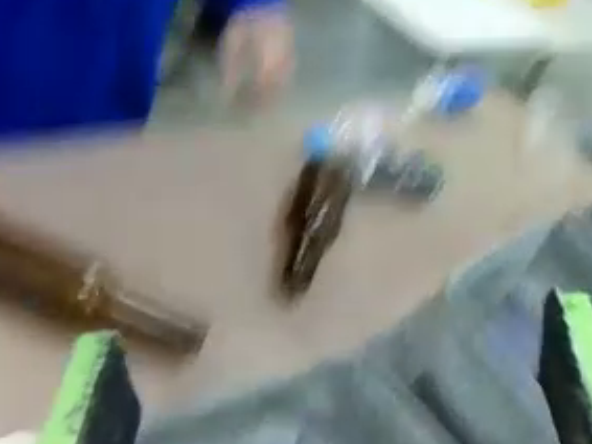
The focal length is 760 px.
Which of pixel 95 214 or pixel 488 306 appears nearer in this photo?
pixel 95 214

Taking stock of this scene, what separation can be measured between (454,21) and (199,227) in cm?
99.5

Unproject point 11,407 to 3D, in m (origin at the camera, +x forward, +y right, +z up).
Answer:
(0.456, -0.181, -0.122)

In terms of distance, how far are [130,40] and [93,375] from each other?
595 millimetres

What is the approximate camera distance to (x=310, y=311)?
2.151 ft

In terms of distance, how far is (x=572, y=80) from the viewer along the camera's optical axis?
3.357 metres

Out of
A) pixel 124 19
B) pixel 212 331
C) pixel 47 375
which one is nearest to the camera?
pixel 47 375

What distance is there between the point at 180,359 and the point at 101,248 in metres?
0.116

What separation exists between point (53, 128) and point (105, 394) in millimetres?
602

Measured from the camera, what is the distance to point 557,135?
1239mm

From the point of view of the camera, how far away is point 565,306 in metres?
0.127

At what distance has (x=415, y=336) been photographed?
578mm

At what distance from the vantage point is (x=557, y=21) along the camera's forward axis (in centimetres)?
208.8

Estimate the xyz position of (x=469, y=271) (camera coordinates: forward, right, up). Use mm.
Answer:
(598, 139, -41)

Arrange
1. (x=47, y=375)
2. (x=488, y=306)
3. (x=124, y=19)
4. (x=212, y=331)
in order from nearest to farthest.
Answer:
1. (x=47, y=375)
2. (x=212, y=331)
3. (x=124, y=19)
4. (x=488, y=306)

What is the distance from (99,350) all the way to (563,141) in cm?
122.3

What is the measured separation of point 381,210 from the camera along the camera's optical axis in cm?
82.5

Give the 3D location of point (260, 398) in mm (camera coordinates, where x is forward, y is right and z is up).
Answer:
(481, -23, -114)

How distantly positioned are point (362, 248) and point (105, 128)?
0.921 ft

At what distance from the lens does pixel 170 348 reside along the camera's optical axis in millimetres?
552

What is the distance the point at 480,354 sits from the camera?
21.06 inches

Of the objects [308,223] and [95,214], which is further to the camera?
[308,223]

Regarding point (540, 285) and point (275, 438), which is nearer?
point (275, 438)
